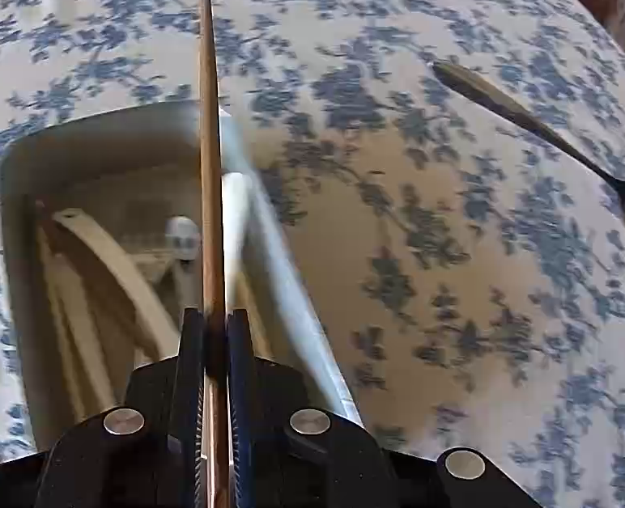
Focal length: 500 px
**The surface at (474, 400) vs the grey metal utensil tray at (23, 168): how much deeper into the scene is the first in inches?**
1.7

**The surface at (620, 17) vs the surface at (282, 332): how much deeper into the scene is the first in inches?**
44.9

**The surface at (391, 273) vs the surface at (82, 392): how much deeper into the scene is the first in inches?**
2.9

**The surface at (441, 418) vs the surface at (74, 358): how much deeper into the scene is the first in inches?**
1.4

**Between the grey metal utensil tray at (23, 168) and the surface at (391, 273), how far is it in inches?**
8.2

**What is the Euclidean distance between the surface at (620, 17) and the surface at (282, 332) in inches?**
71.8

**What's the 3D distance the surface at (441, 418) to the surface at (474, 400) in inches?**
0.9

